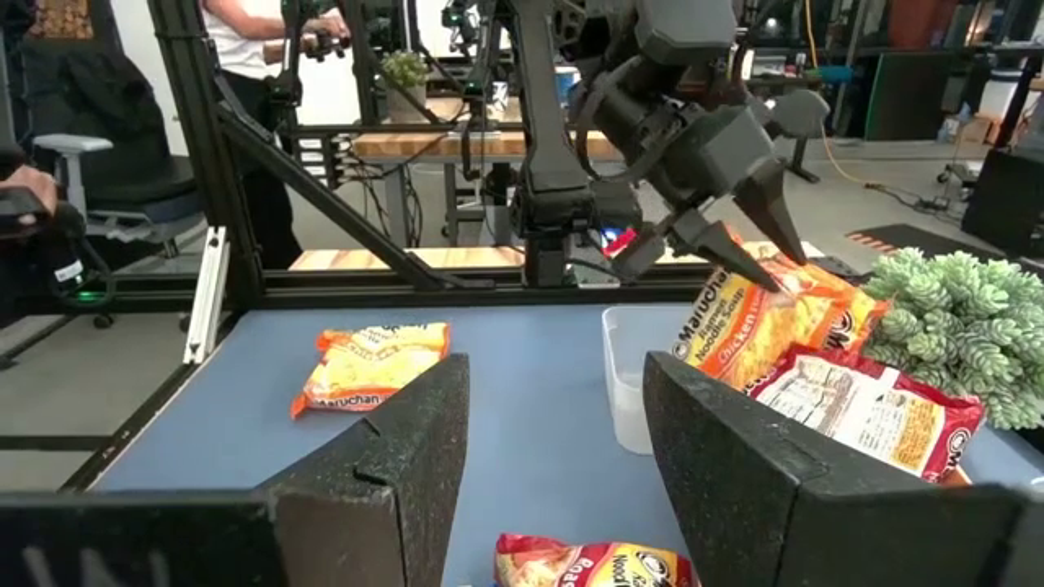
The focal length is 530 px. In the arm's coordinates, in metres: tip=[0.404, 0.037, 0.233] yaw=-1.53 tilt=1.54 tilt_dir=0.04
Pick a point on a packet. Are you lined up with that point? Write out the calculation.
Packet: at (883, 413)
Going straight down, the gripper lands: below the image
Offset right in the image: about 0.190 m
Offset up in the image: about 0.149 m
Image right, in the arm's axes = (cos(yaw), sin(yaw)) = (cos(-1.53), sin(-1.53)) = (0.041, -0.999)
Image up, in the arm's axes = (-sin(yaw), cos(yaw)) = (0.999, 0.041)
Move = offset right * image right + offset up * image up = 0.190 * (0.041, -0.999) + 0.149 * (0.999, 0.041) = (0.157, -0.184) m
New position = tip + move = (0.404, 0.037) + (0.157, -0.184) = (0.561, -0.147) m
Length of the move = sqrt(0.157^2 + (-0.184)^2) = 0.242 m
Lined up (within 0.02 m)? 0.242 >= 0.02, so no
